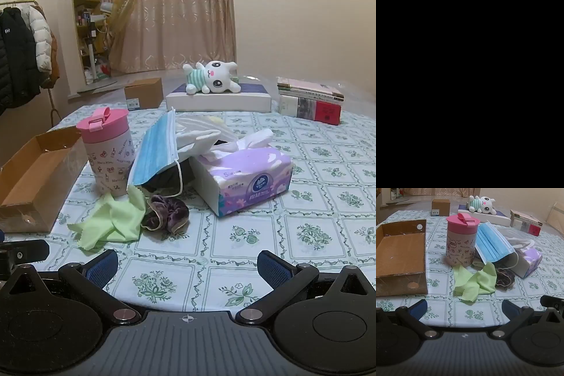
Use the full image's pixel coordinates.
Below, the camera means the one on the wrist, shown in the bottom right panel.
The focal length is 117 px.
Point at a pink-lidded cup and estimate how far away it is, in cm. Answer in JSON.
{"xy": [461, 239], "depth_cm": 28.7}
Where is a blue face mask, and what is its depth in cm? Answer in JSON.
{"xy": [493, 242], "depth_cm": 32.8}
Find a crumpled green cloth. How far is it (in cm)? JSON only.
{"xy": [475, 281], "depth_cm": 28.1}
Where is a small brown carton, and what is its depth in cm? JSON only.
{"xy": [440, 207], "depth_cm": 66.6}
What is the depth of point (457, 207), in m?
0.957
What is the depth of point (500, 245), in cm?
31.2
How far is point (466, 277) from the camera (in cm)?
31.5
